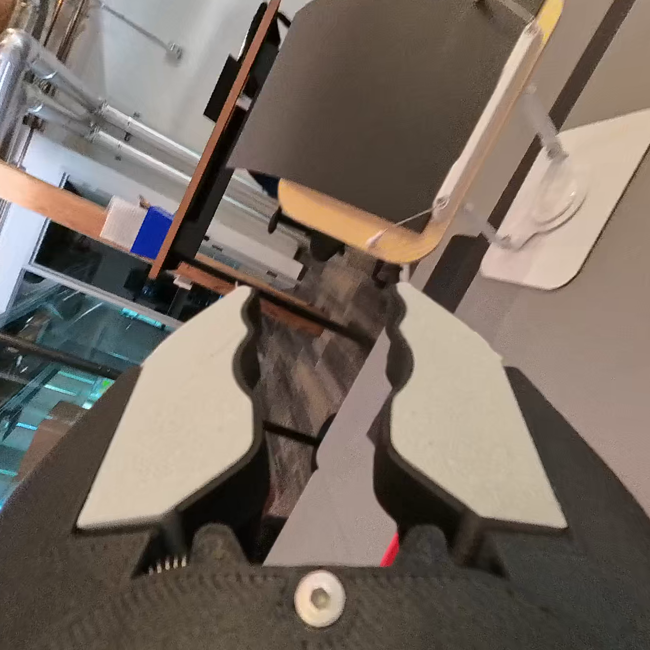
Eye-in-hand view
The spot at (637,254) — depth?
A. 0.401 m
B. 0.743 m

A

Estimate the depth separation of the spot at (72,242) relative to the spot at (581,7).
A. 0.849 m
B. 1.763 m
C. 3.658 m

C

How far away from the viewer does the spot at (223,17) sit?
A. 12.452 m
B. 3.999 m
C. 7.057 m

B

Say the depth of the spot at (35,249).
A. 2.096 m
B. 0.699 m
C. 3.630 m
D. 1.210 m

C

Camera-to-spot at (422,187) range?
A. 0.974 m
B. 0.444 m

B

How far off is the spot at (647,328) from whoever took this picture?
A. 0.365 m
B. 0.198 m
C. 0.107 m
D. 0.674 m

A

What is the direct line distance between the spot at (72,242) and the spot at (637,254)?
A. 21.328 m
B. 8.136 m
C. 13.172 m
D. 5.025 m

D

